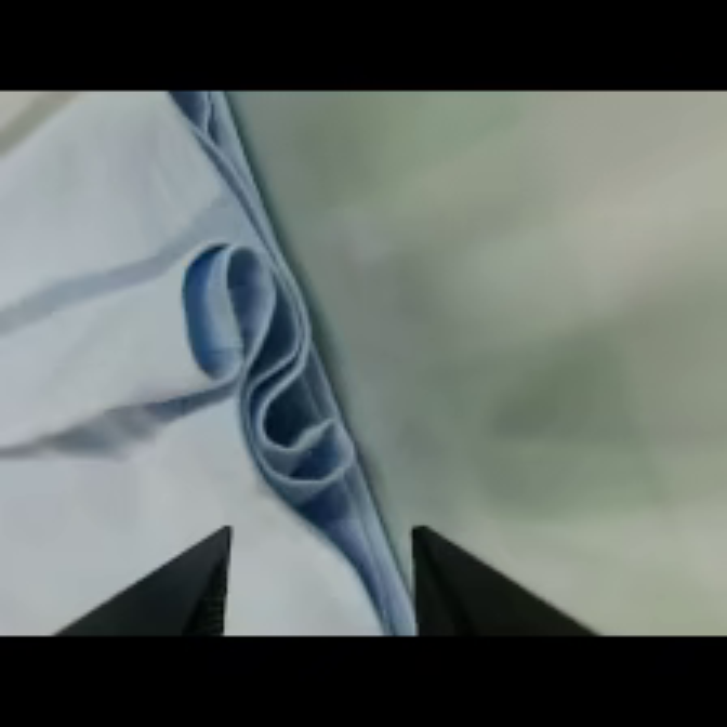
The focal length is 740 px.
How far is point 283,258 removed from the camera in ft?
0.66

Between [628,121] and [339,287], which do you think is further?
[339,287]

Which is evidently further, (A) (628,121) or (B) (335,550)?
(B) (335,550)

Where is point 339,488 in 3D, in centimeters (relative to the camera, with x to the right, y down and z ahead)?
(0.7, 2.5, 21.8)

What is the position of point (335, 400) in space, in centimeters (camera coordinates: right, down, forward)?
(0.6, -0.1, 20.9)

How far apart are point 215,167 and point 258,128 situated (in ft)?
0.06

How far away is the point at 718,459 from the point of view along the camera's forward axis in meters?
0.15

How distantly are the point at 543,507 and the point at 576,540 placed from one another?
0.01 meters

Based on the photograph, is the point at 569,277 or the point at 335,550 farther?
the point at 335,550

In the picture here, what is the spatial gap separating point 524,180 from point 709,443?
0.07m

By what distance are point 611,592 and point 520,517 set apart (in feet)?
0.09

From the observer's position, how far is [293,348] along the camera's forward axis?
0.20 m

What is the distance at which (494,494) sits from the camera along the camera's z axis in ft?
0.62

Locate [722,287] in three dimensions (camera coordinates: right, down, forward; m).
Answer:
(0.076, -0.022, 0.141)

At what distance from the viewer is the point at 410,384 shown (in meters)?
0.19

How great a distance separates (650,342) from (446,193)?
54 mm

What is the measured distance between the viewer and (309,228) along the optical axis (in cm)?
19.3

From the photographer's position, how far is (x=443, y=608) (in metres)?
0.17

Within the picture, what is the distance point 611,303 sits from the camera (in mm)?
154

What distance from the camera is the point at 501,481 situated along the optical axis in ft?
0.61
